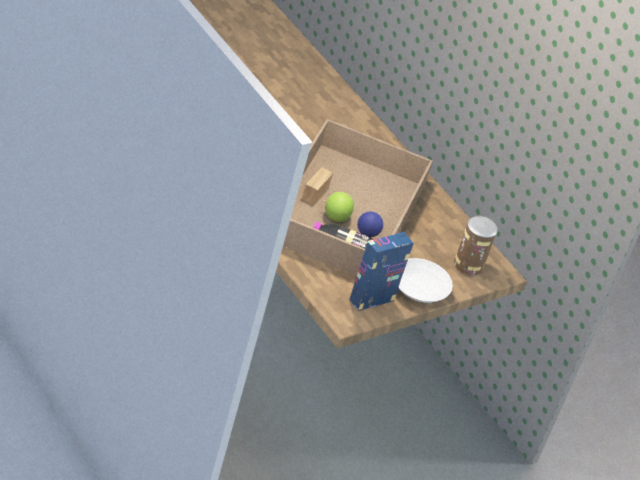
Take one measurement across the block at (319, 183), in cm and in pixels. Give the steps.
Physical size: about 8.4 cm
Edges: (304, 200), (329, 172)
Size in pixels = sqrt((329 - 304)^2 + (200 - 172)^2) = 38 px
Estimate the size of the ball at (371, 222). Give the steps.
Physical size: about 5.6 cm
Edges: (361, 233), (379, 215)
Size in pixels = sqrt((379 - 361)^2 + (233 - 215)^2) = 25 px
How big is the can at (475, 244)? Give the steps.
Physical size: about 13.0 cm
Edges: (465, 273), (486, 218)
Size in pixels = sqrt((486 - 465)^2 + (273 - 218)^2) = 59 px
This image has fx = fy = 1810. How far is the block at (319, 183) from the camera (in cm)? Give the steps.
Distance from the camera = focal length * physical size / size in pixels = 1810 * 8.4 / 38 = 400.1 cm
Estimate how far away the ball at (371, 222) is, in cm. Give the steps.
Distance from the camera = focal length * physical size / size in pixels = 1810 * 5.6 / 25 = 405.4 cm
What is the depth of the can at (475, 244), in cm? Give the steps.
Distance from the camera = focal length * physical size / size in pixels = 1810 * 13.0 / 59 = 398.8 cm
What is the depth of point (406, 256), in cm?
373.5
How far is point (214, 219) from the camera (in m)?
3.506
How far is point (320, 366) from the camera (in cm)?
468.1
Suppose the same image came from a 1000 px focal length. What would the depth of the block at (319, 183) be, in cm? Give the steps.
Distance from the camera = focal length * physical size / size in pixels = 1000 * 8.4 / 38 = 221.1 cm
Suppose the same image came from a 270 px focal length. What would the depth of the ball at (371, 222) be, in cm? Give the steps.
Distance from the camera = focal length * physical size / size in pixels = 270 * 5.6 / 25 = 60.5 cm
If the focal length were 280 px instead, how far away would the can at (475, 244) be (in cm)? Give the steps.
Distance from the camera = focal length * physical size / size in pixels = 280 * 13.0 / 59 = 61.7 cm
